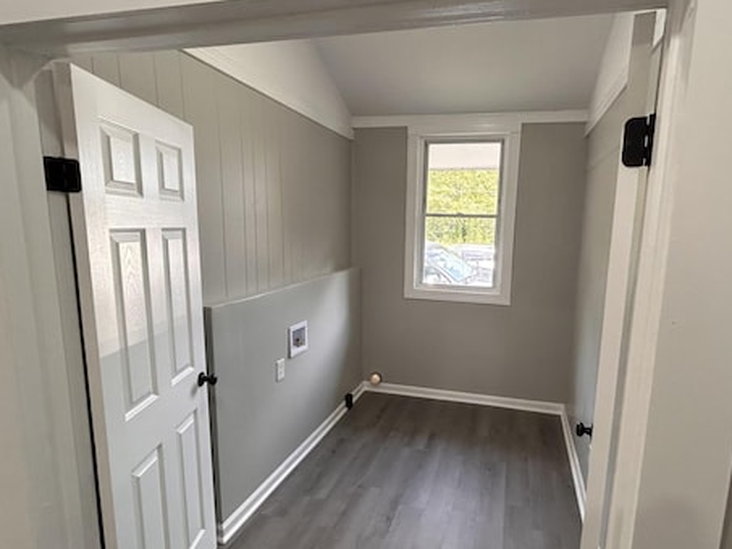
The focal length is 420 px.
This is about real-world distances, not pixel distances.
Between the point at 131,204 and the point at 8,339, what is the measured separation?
0.51m

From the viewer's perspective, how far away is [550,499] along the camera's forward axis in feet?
7.46

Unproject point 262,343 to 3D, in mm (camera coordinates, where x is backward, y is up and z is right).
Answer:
(-2378, -390, -551)

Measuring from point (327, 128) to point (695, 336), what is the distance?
10.0ft

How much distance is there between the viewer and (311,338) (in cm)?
291

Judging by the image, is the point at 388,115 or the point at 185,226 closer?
the point at 185,226

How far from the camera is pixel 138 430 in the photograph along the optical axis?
4.62 feet

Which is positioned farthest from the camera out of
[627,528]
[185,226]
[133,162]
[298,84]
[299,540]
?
[298,84]

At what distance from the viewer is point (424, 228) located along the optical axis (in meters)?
3.70

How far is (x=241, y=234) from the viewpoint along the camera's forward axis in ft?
7.56

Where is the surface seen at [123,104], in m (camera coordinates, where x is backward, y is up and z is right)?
(-1.37, 0.50, -0.71)

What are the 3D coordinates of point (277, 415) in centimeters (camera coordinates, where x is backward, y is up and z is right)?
(-253, -85, -51)

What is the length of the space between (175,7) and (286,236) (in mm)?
1997

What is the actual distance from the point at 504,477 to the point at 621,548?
2.12 m

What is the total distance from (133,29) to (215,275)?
1.34 m

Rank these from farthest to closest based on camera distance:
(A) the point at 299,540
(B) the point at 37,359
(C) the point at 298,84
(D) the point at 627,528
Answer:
(C) the point at 298,84
(A) the point at 299,540
(B) the point at 37,359
(D) the point at 627,528

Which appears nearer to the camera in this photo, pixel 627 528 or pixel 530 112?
pixel 627 528

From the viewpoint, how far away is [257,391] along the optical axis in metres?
2.34

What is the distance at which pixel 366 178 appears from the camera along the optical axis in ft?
12.3

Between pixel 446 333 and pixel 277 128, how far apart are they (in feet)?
7.00

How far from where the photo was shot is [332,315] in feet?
10.6

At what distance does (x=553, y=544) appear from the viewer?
76.4 inches
